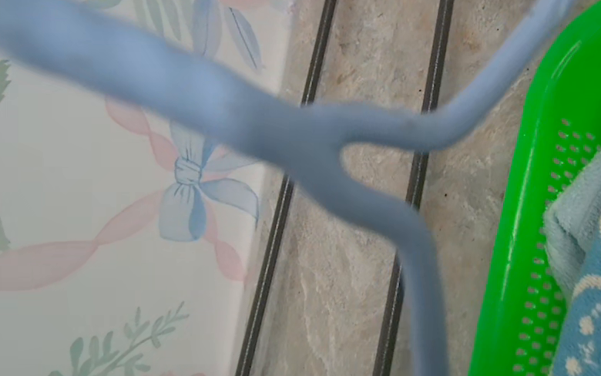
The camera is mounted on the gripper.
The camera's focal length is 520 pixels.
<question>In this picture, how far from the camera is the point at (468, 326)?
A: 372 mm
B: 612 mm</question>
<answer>A</answer>
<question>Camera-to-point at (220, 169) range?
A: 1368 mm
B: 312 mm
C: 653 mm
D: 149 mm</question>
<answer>C</answer>
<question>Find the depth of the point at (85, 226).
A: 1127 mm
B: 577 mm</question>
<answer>B</answer>
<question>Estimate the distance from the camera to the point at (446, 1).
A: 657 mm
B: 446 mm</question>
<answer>B</answer>
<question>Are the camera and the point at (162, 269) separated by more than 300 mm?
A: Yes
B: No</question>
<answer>A</answer>
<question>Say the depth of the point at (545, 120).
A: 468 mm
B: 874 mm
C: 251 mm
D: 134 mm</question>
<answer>C</answer>
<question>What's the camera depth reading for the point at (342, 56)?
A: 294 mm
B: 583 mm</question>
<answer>B</answer>
